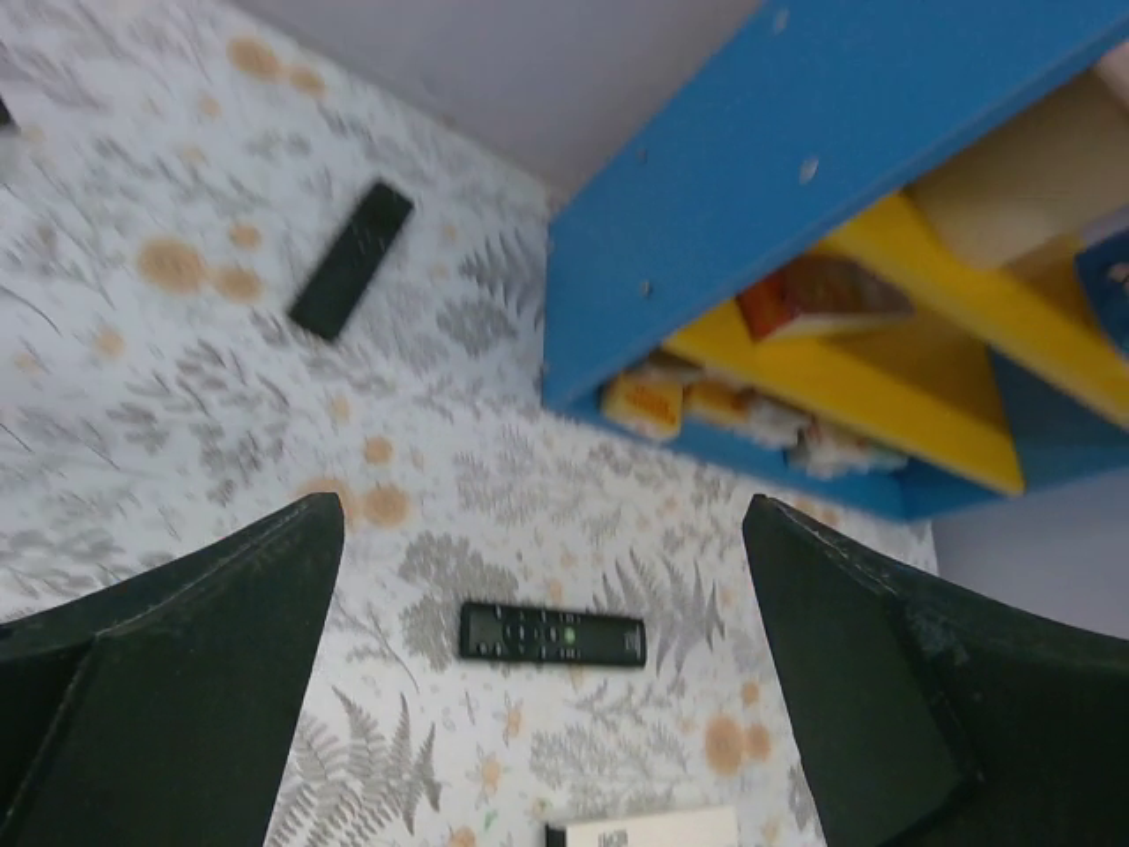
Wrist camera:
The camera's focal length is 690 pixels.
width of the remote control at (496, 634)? 3.4 centimetres.
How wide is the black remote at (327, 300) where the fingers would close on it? 3.4 centimetres.
